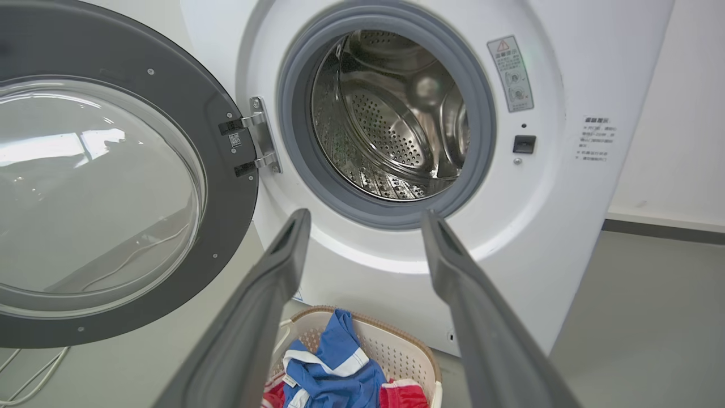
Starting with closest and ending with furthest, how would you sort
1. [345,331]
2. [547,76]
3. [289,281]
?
[289,281], [547,76], [345,331]

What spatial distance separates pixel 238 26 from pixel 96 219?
13.21 inches

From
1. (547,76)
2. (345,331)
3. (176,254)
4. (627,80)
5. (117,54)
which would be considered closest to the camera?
(627,80)

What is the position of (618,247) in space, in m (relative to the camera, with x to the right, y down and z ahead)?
(0.769, 0.141, 0.802)

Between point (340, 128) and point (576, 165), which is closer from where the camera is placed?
point (576, 165)

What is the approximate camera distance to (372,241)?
0.526 metres

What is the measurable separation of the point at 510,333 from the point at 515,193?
0.351 m

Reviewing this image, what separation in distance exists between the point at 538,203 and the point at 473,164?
9.3 centimetres

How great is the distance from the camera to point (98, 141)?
1.133 ft

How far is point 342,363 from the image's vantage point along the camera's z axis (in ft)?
1.681

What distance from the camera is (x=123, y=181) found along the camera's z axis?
0.376m

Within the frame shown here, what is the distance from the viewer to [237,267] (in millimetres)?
932

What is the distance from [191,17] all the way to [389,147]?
0.553 meters

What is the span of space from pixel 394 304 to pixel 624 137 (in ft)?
1.461

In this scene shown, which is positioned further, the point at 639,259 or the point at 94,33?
the point at 639,259

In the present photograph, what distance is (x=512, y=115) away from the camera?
32.6 cm

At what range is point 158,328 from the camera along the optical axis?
2.497ft

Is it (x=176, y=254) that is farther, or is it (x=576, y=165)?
(x=176, y=254)

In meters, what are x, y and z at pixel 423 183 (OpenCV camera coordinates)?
(0.183, -0.050, 0.801)

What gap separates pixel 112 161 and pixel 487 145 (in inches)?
19.25

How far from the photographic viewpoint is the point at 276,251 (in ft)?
0.298

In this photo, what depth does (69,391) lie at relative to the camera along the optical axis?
62.5 cm

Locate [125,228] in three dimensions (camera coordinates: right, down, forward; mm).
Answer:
(-337, 40, 395)
